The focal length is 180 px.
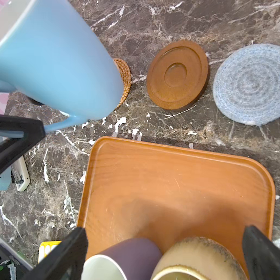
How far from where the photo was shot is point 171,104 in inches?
11.23

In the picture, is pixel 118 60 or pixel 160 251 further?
pixel 118 60

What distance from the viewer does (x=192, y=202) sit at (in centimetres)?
25.6

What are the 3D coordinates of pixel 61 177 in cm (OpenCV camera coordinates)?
(-16.9, 7.5, 43.2)

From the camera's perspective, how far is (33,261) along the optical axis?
44.6 centimetres

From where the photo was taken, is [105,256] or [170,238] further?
[170,238]

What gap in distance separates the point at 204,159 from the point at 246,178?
2.30 inches

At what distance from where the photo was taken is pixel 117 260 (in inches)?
8.45

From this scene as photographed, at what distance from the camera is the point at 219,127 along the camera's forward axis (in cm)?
25.0

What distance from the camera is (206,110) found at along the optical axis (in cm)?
26.3

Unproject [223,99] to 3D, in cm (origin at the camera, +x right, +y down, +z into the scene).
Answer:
(11.8, -5.4, 24.4)

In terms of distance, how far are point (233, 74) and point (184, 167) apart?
0.469 ft

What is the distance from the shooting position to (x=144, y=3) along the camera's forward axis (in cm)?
36.1

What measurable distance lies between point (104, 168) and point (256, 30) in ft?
1.064

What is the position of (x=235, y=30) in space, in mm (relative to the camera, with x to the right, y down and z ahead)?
(142, -152, 252)

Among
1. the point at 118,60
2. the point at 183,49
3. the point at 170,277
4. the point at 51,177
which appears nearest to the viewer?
the point at 170,277

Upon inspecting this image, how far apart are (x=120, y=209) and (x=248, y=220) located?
0.199 meters

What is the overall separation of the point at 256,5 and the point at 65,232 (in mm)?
504

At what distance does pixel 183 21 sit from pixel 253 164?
0.249 m

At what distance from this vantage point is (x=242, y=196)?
8.66 inches

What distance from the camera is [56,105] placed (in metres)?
0.173

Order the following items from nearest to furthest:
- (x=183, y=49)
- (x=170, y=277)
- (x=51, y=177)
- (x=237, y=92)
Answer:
(x=170, y=277)
(x=237, y=92)
(x=183, y=49)
(x=51, y=177)

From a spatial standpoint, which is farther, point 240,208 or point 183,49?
point 183,49
